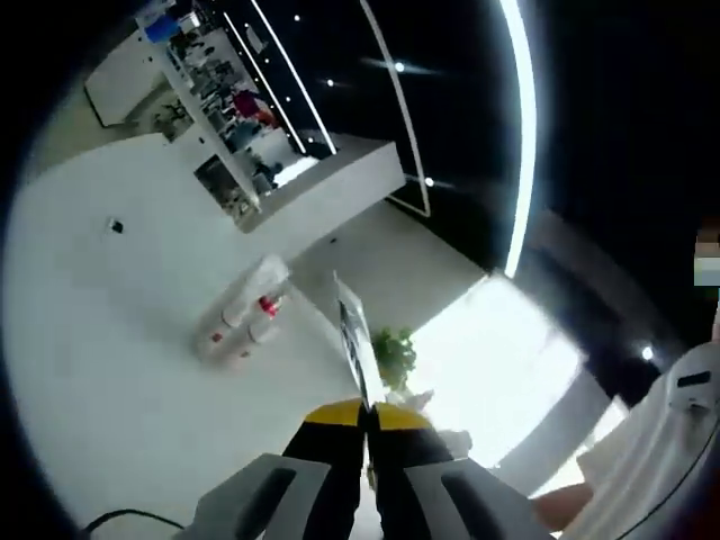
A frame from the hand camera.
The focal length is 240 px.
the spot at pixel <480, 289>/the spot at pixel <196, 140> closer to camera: spot at pixel <196, 140>
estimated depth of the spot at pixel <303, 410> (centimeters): 47
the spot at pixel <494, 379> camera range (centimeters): 208
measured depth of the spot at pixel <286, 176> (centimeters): 491
